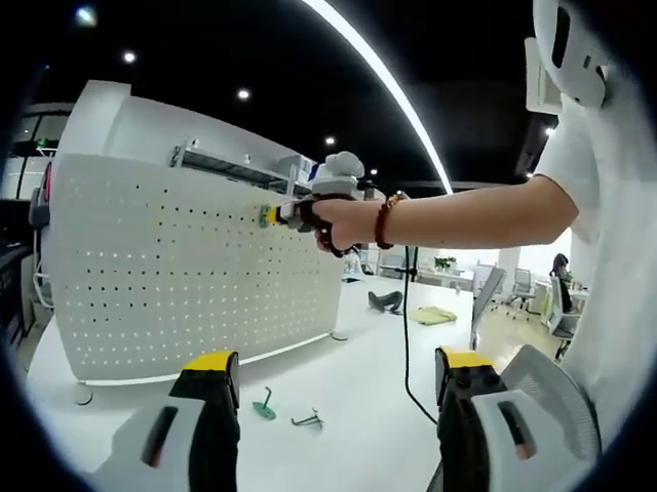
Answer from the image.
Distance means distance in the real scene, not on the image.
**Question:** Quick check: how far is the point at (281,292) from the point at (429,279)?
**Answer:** 10 feet.

